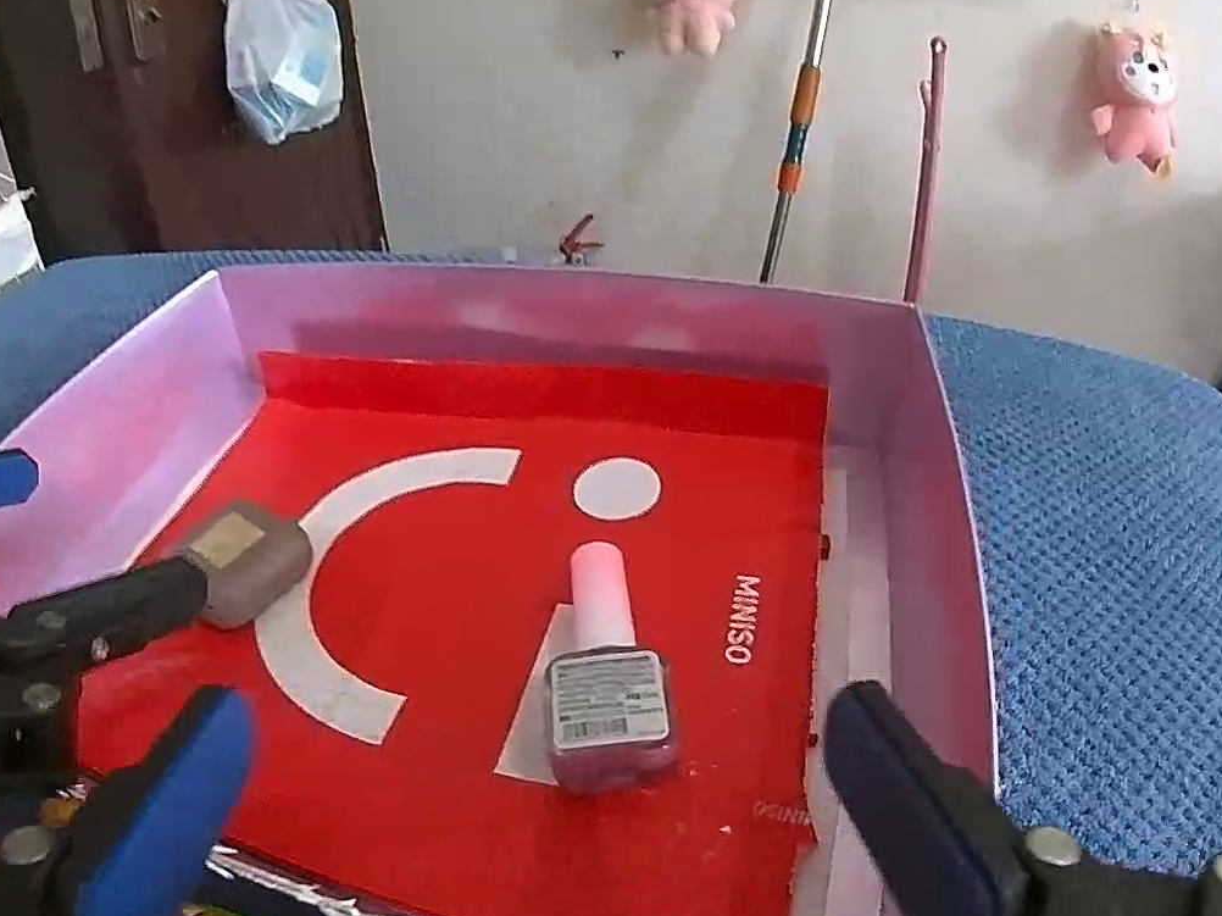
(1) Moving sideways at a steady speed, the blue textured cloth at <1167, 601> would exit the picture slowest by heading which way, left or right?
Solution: Left
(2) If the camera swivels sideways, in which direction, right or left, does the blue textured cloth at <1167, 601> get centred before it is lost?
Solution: Right
